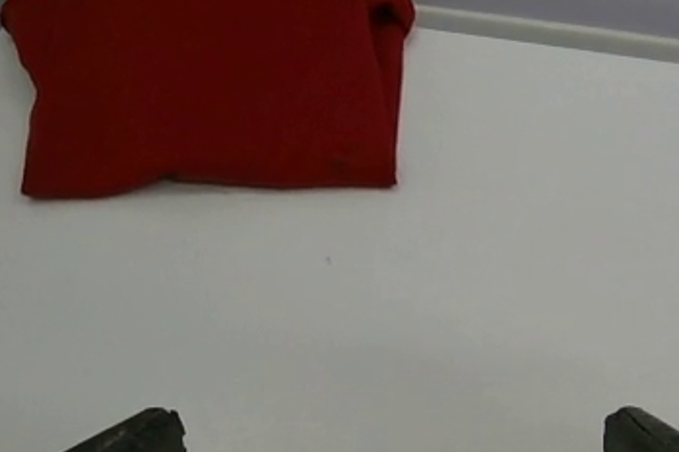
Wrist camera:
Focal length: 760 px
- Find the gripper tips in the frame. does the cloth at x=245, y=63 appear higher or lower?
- Higher.
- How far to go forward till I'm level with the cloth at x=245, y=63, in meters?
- 0.392 m.
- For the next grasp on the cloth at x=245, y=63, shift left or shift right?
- Left.
